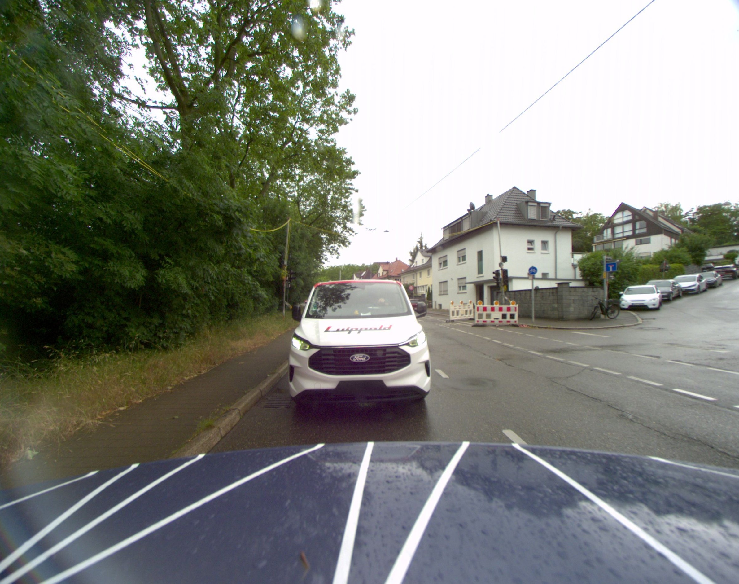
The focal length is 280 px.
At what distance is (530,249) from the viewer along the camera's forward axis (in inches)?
1012

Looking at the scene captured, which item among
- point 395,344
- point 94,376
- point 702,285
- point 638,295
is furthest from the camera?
point 702,285

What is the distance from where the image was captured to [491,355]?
802 cm

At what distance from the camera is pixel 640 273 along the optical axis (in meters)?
23.8

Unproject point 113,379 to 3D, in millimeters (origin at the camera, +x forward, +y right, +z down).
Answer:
(3620, -3299, 1127)

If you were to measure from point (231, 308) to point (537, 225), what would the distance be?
24319mm

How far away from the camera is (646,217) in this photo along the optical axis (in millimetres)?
48687

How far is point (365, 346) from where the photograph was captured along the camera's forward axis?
3.49 m

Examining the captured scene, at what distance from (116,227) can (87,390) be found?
8.40ft

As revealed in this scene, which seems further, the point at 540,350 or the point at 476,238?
the point at 476,238

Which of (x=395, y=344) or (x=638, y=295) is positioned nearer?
(x=395, y=344)

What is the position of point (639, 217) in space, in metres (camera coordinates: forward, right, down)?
(49.69, 47.41, -13.06)

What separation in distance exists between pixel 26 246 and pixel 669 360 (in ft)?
42.9

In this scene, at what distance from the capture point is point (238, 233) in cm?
575

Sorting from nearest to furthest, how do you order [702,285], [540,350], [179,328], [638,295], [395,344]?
[395,344] < [179,328] < [540,350] < [638,295] < [702,285]

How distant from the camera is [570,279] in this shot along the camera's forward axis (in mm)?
25203

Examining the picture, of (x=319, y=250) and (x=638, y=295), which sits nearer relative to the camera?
(x=638, y=295)

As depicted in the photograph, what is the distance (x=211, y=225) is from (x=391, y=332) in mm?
3996

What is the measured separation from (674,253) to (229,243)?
46005 mm

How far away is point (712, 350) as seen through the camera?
7438 millimetres

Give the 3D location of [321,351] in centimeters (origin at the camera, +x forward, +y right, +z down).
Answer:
(343, -58, 73)

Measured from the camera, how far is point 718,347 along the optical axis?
7.83 metres

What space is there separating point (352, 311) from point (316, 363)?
2.30 m
